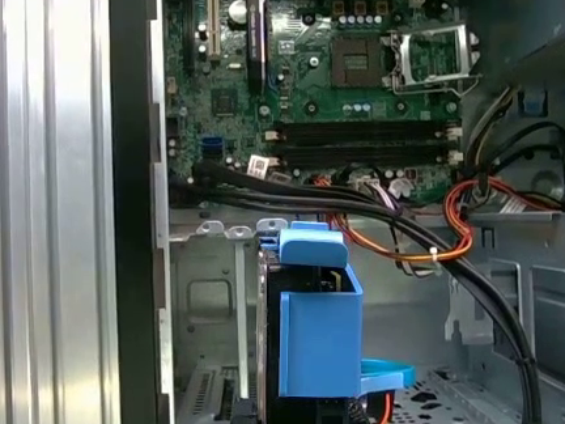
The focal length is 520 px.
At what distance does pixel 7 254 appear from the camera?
42.5 cm

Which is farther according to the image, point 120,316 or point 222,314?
point 222,314

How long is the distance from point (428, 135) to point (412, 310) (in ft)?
0.49

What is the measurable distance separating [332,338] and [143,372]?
6.62 inches

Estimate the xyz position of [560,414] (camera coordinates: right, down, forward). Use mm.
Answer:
(165, 120, 308)

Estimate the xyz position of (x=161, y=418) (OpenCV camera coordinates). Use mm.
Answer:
(-63, 107, 266)

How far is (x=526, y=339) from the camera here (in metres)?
0.34

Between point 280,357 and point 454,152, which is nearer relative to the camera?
point 280,357

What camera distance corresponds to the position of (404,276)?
17.74 inches

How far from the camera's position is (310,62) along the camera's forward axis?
42.8 centimetres

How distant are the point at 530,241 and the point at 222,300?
9.39 inches

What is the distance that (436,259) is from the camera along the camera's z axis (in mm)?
346

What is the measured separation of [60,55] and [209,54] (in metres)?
0.13

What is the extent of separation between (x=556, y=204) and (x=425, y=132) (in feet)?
0.41

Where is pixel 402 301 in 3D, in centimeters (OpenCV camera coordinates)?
(10.3, 7.8, 45.0)

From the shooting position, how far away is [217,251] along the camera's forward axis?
1.424 ft

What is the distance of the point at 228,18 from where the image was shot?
0.42 metres

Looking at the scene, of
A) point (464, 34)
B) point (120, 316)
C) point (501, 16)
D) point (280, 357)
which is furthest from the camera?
point (464, 34)

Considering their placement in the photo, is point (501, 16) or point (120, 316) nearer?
point (120, 316)

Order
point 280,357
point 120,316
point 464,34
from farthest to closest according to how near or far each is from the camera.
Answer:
point 464,34, point 120,316, point 280,357

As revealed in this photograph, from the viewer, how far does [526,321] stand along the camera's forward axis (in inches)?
13.44

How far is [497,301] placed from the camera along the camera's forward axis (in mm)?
331

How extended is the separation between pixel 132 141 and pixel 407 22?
0.913 ft
